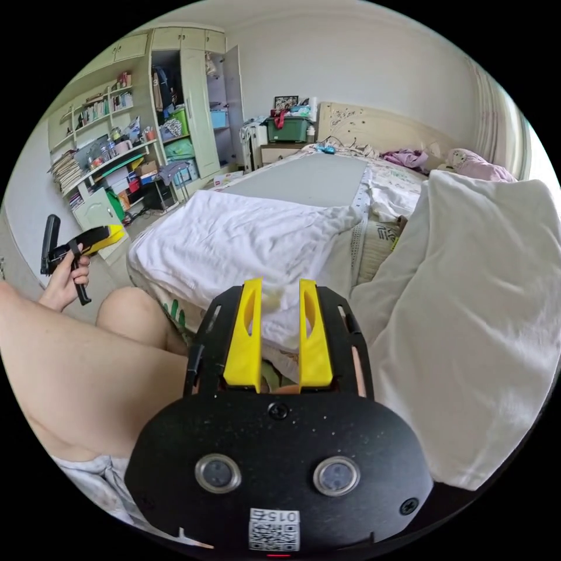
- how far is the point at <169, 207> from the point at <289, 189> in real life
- I get 184.6 centimetres.
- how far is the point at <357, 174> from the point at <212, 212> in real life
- I get 69.7 centimetres.
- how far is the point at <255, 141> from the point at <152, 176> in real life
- I get 126.6 centimetres.
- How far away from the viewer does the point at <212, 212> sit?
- Around 40.5 centimetres.
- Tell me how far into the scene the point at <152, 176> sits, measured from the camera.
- Its depth is about 129.4 centimetres.
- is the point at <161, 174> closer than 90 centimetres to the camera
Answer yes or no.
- no
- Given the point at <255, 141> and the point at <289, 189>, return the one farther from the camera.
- Looks like the point at <255, 141>.
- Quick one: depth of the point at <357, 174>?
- Maybe 64.3 centimetres.
